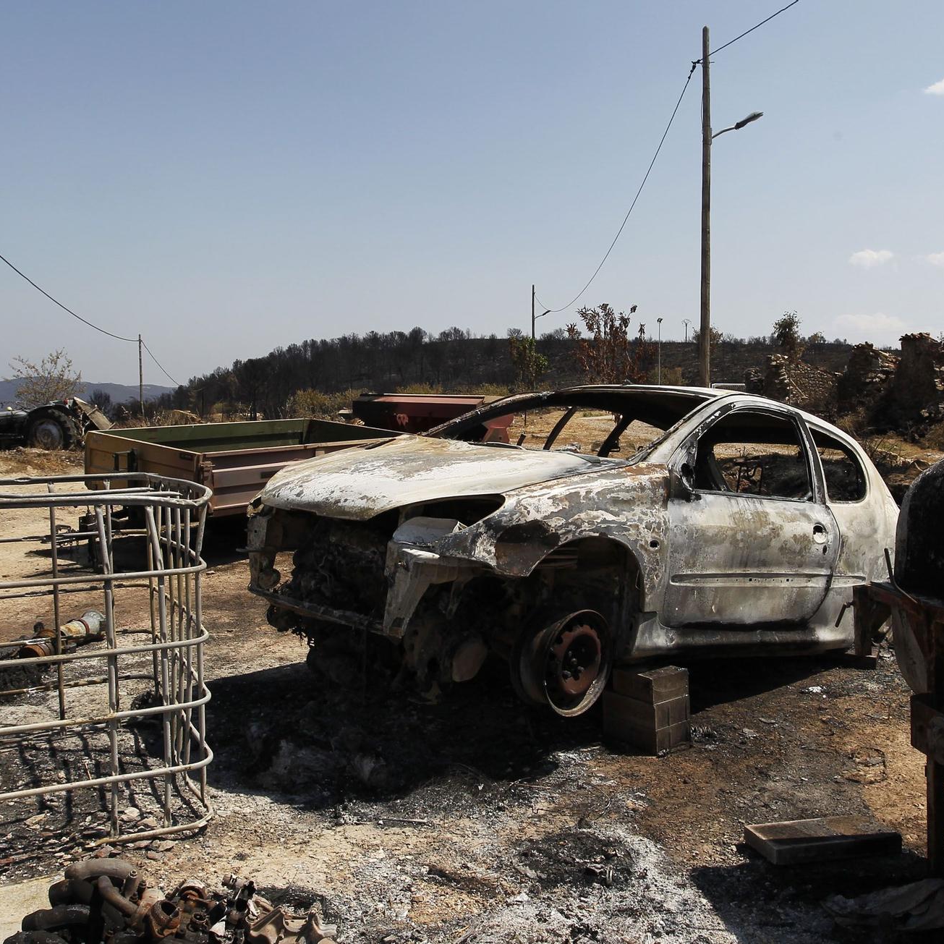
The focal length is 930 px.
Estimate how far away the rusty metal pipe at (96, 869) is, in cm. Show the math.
Opposite edges: (65, 868), (136, 870)
Actual span ≈ 22.9 cm
Span in pixels = √((136 - 65)² + (870 - 868)²) = 71 px
Distance from the camera = focal length · actual span / span in pixels = 930 · 22.9 / 71 = 300.0 cm
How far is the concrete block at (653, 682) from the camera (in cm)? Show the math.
Opposite edges: (609, 686), (689, 683)
Actual span ≈ 39.5 cm
Span in pixels = √((689 - 609)² + (686 - 683)²) = 80 px
Distance from the camera = focal length · actual span / span in pixels = 930 · 39.5 / 80 = 459.2 cm
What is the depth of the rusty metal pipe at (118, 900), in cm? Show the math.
Opposite edges: (130, 876), (130, 925)
Actual span ≈ 14.9 cm
Span in pixels = 925 - 876 = 49 px
Distance from the camera = focal length · actual span / span in pixels = 930 · 14.9 / 49 = 282.8 cm
